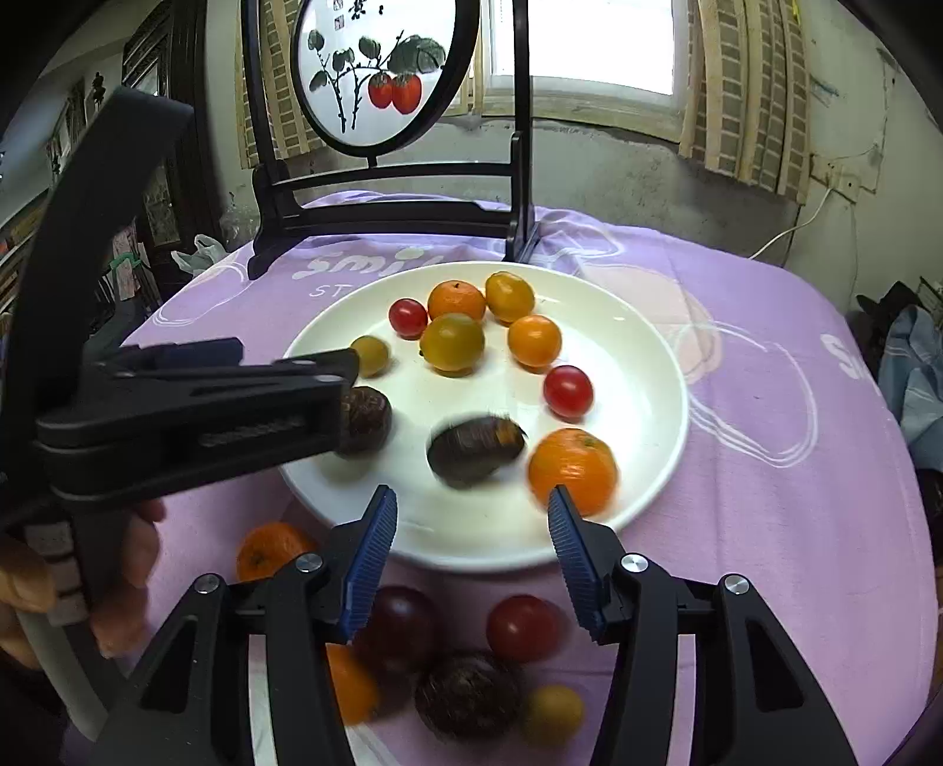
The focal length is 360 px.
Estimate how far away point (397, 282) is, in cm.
28.8
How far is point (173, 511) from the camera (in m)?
0.172
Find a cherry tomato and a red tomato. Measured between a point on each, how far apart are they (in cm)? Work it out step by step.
Cherry tomato: at (407, 314), depth ~ 25.8 cm
Red tomato: at (567, 389), depth ~ 19.7 cm
Gap across the image ~ 11.5 cm
Depth gap = 25.8 - 19.7 = 6.1 cm
Distance = sqrt(gap across the image**2 + depth gap**2) = sqrt(11.5**2 + 6.1**2) = 13.0 cm
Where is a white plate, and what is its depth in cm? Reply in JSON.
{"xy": [489, 528], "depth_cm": 16.7}
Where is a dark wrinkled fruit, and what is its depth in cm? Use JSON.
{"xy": [470, 695], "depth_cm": 10.4}
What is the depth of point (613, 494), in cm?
15.1
